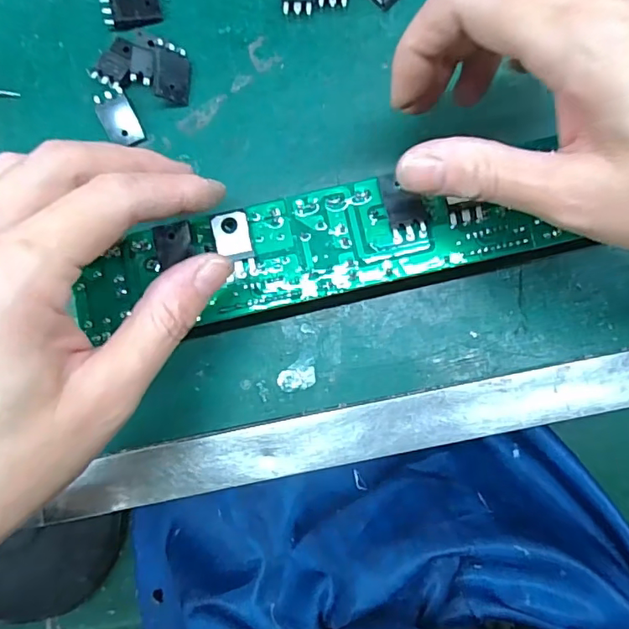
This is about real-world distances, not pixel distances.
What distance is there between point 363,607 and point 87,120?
0.295 meters

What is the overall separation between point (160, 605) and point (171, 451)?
20.8 cm

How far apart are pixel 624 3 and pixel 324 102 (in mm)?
137

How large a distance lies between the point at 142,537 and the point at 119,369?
10.77 inches

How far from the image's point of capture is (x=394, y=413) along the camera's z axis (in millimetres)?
228

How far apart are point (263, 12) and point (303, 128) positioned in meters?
0.062

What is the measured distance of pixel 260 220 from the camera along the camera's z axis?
0.215 m

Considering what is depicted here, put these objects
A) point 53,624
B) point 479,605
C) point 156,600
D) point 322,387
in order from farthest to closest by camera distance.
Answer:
point 53,624
point 156,600
point 479,605
point 322,387

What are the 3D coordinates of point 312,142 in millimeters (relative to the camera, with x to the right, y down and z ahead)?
(-1, -81, 244)

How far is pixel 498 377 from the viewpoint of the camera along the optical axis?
0.225m

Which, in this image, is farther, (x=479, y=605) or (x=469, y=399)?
(x=479, y=605)

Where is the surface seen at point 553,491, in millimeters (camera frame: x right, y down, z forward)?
(170, 126, 360)

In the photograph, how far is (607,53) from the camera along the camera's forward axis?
0.431 ft

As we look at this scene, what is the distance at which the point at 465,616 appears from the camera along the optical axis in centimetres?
28.9

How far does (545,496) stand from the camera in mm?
354

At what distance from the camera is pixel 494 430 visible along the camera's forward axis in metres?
0.222

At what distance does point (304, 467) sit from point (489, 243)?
125 mm

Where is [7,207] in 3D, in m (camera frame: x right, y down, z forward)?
(-0.087, -0.030, 0.151)

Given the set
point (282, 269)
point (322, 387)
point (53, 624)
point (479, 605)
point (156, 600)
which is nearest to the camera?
point (282, 269)

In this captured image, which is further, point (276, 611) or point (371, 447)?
point (276, 611)

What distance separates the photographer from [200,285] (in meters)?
0.175

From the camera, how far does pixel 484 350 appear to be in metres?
0.232

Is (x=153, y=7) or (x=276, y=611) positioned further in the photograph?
(x=276, y=611)
